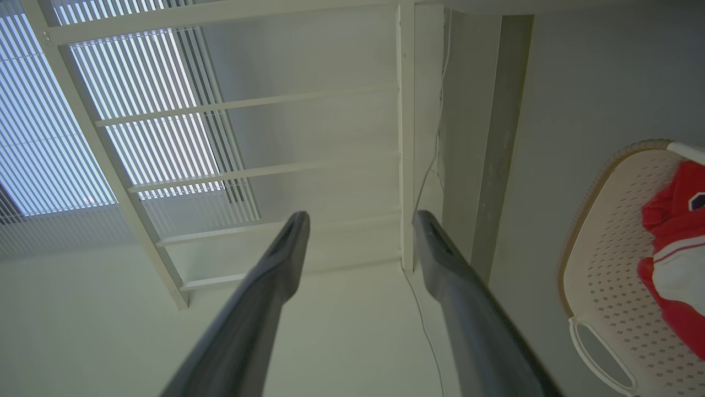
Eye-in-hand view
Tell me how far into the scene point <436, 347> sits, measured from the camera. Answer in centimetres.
93.7 centimeters
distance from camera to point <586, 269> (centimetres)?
38.1 centimeters
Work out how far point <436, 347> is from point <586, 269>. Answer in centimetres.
69.6 centimeters
